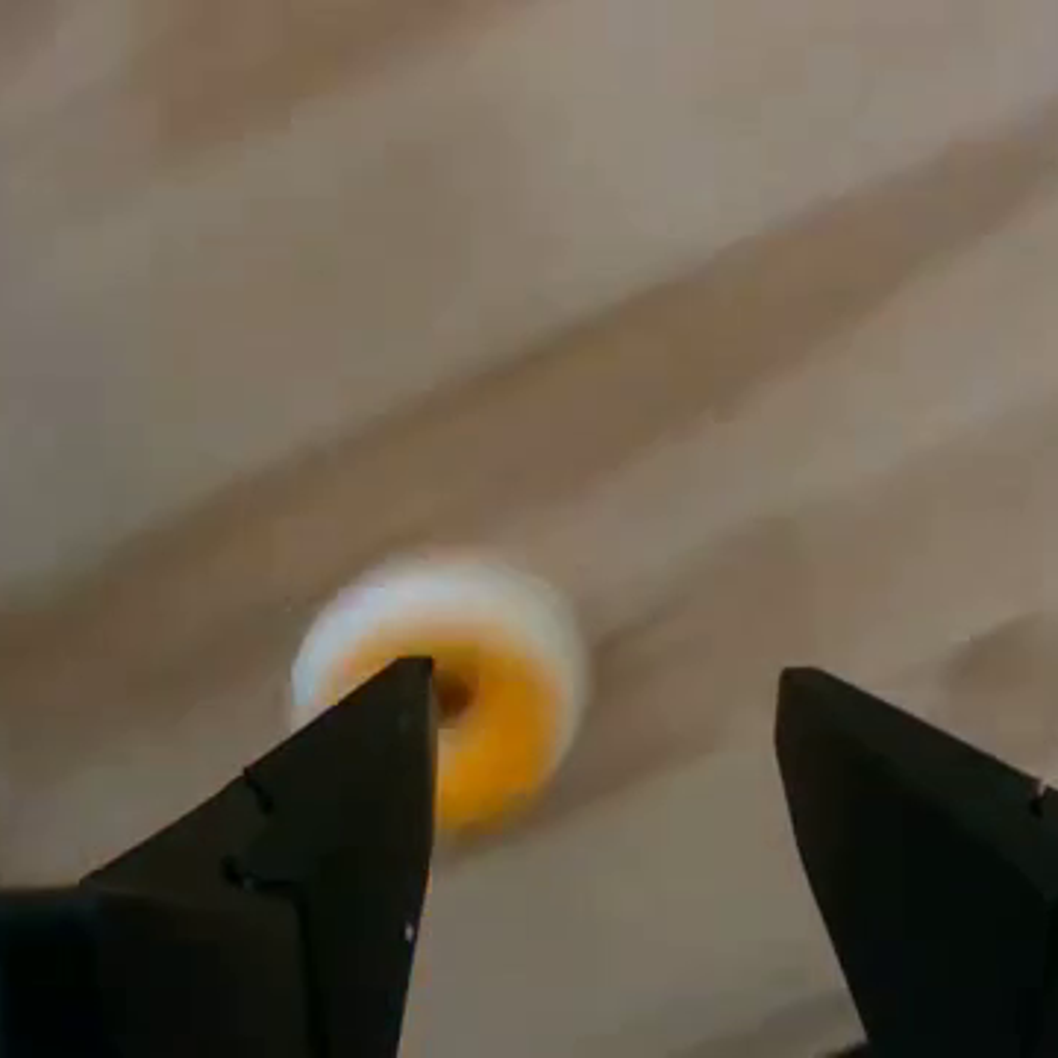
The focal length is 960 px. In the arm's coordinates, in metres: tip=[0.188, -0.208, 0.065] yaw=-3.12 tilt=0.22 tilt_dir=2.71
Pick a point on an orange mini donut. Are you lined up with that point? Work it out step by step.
Orange mini donut: at (456, 612)
Where the gripper would land: (510, 479)
Offset right in the image: about -0.012 m
Offset up in the image: about -0.025 m
Image right, in the arm's axes = (cos(yaw), sin(yaw)) = (cos(-3.12), sin(-3.12)) = (-1.000, -0.022)
Image up, in the arm's axes = (-sin(yaw), cos(yaw)) = (0.022, -1.000)
Move = offset right * image right + offset up * image up = -0.012 * (-1.000, -0.022) + (-0.025) * (0.022, -1.000) = (0.011, 0.025) m
New position = tip + move = (0.188, -0.208) + (0.011, 0.025) = (0.199, -0.183) m
Distance to move = sqrt(0.011^2 + 0.025^2) = 0.027 m
Lined up (within 0.02 m)? 0.027 >= 0.02, so no
